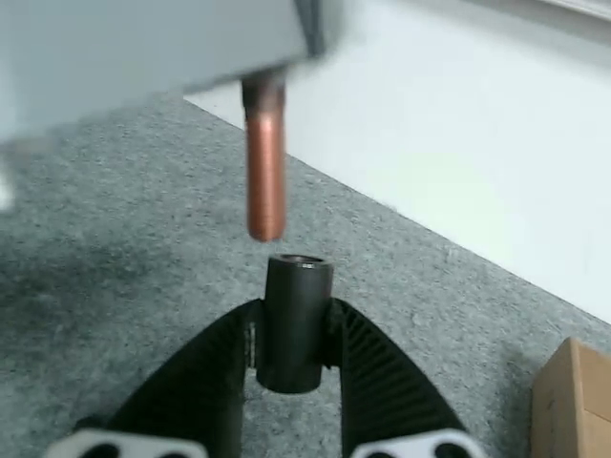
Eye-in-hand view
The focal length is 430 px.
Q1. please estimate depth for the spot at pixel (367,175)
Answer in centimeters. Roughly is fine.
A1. 51 cm

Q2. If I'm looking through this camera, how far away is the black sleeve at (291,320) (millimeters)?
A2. 109 mm

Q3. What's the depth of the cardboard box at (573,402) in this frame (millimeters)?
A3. 242 mm

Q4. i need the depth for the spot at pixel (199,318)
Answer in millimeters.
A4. 287 mm

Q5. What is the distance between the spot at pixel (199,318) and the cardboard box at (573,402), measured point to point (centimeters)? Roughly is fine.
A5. 23 cm

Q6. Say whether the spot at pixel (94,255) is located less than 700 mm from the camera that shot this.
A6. yes

